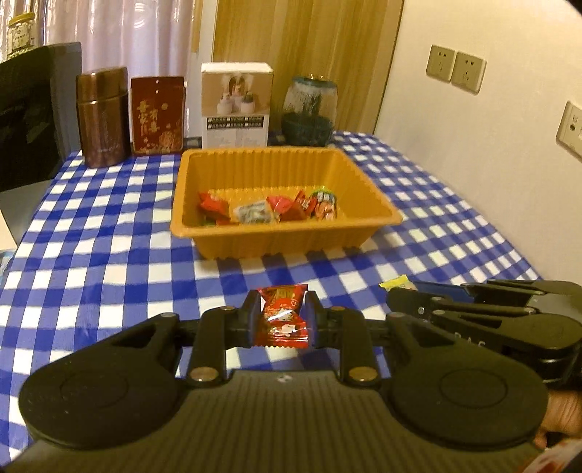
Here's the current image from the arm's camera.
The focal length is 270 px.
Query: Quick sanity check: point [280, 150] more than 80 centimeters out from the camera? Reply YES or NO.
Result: NO
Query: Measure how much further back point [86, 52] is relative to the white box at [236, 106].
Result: 39.3 centimeters
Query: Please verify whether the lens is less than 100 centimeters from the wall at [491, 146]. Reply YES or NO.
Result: YES
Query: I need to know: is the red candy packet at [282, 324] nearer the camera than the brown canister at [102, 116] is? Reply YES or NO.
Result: YES
